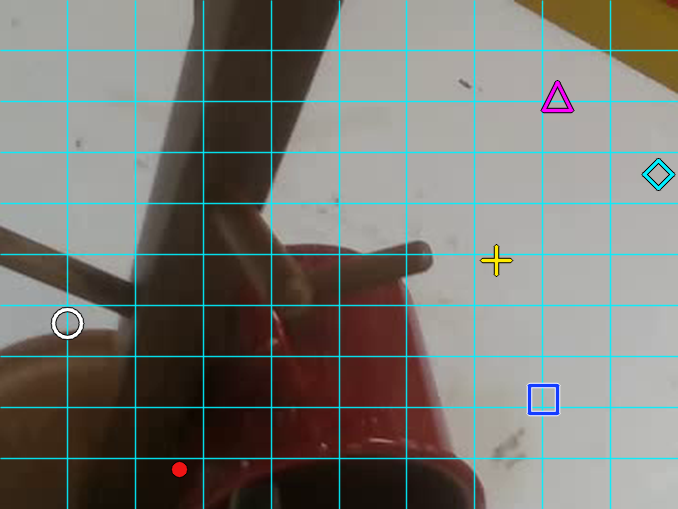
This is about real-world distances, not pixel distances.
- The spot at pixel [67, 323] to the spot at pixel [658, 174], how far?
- 35.7 cm
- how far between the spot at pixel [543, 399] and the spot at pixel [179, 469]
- 22.9 cm
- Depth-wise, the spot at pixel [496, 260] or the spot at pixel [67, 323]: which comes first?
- The spot at pixel [67, 323]
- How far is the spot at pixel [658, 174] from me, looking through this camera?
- 66.8 cm
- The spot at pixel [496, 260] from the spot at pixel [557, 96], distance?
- 14.8 cm
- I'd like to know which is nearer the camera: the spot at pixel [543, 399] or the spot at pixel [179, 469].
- The spot at pixel [179, 469]
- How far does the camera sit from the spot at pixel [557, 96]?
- 68.6 cm
